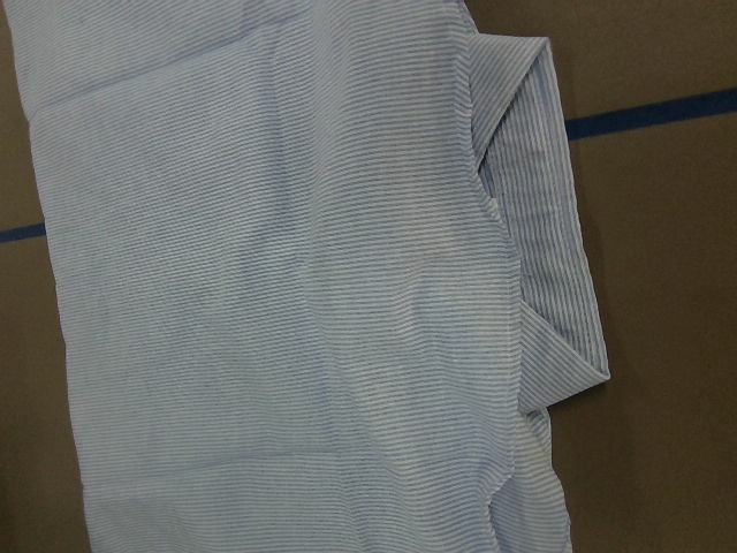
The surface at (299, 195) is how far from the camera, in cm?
It's 31.5 cm away.
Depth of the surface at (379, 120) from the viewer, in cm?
It's roughly 25.6 cm from the lens.
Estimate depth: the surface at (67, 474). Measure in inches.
17.5 in from the camera.
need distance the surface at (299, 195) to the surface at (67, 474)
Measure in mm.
roughly 327 mm
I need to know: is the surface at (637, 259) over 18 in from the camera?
no
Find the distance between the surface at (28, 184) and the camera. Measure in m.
Close to 0.426 m.
